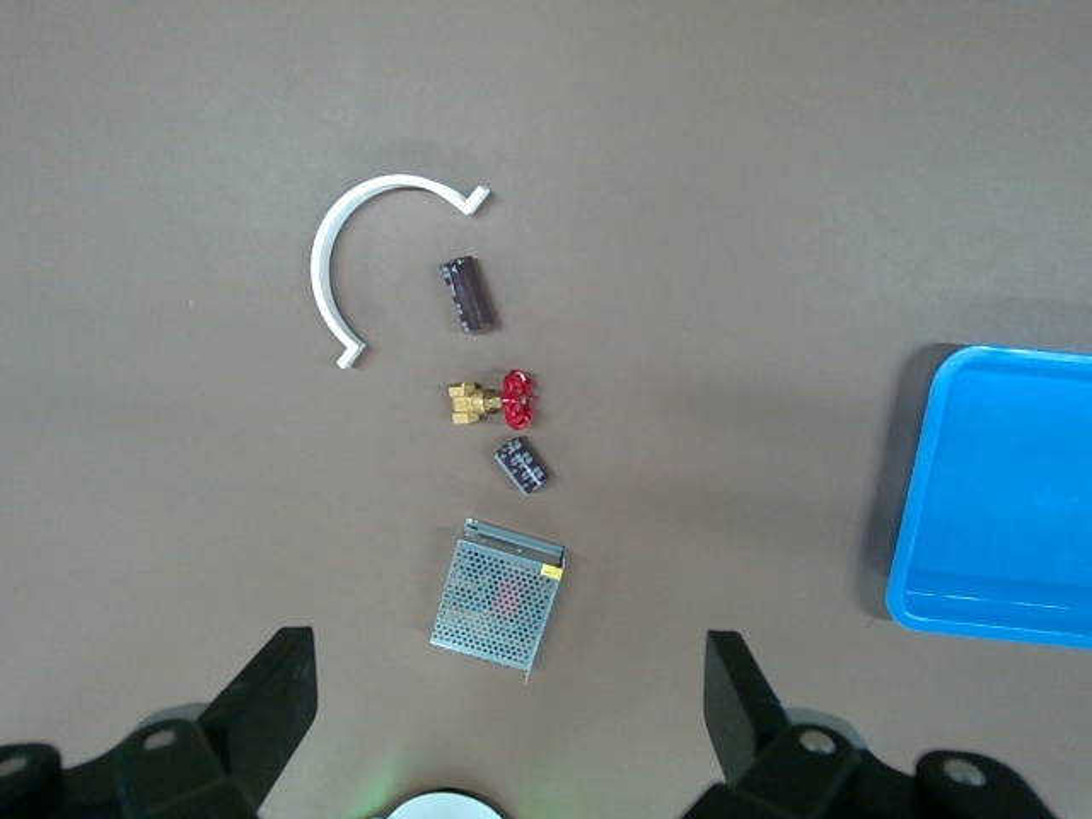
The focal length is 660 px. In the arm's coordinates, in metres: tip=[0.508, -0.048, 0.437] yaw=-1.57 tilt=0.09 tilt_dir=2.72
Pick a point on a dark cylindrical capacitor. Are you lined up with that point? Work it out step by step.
Dark cylindrical capacitor: pixel (461, 273)
Where the gripper would land: (557, 404)
Error right in the picture ≈ -0.078 m
Error up in the picture ≈ 0.116 m
Picture right, in the arm's axes = (cos(yaw), sin(yaw)) = (cos(-1.57), sin(-1.57)) = (0.001, -1.000)
Picture up, in the arm's axes = (-sin(yaw), cos(yaw)) = (1.000, 0.001)
Move = error right * picture right + error up * picture up = -0.078 * (0.001, -1.000) + 0.116 * (1.000, 0.001) = (0.116, 0.078) m
Goal = tip + move = (0.508, -0.048) + (0.116, 0.078) = (0.624, 0.030) m
Distance to move = sqrt(0.116^2 + 0.078^2) = 0.140 m
Lined up (within 0.02 m)? 0.140 >= 0.02, so no
